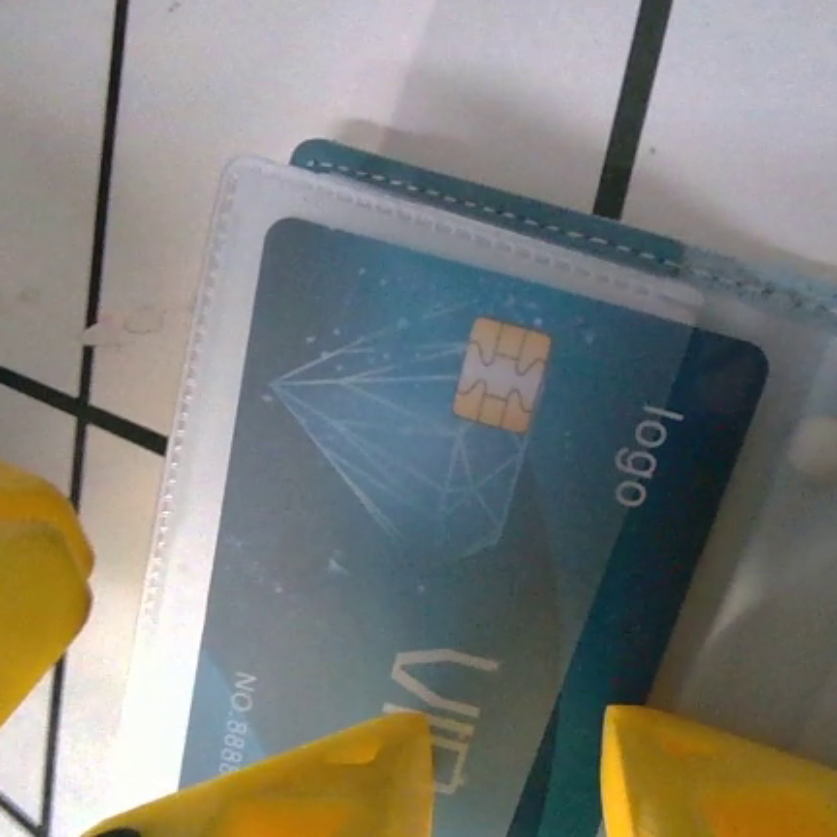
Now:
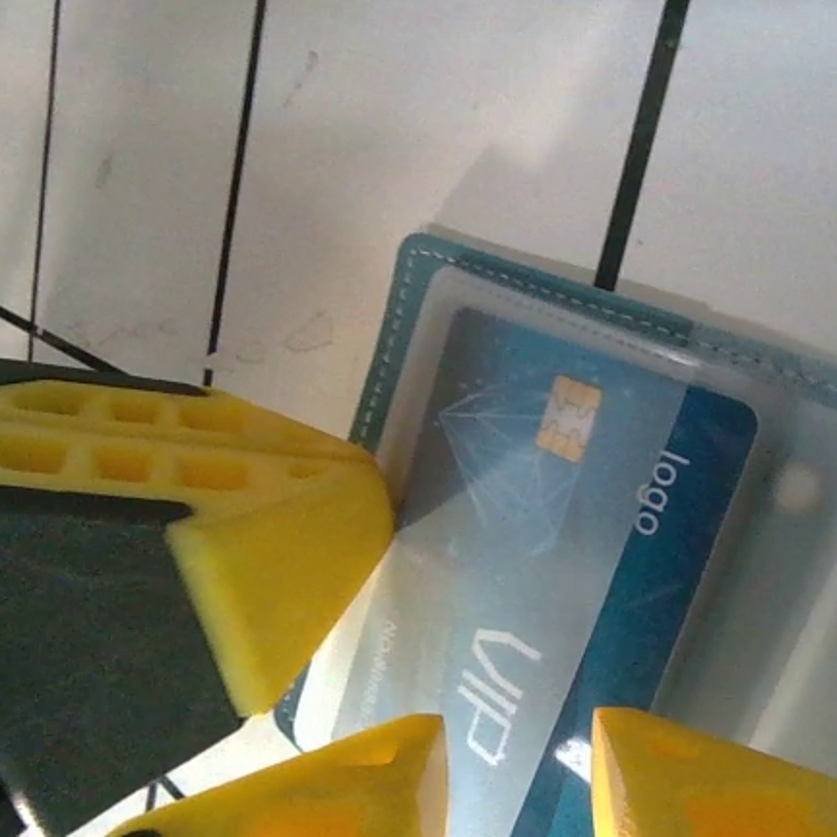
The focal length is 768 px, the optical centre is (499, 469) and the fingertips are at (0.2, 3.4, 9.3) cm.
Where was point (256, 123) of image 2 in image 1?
[133, 35]
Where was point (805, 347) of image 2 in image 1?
[827, 272]
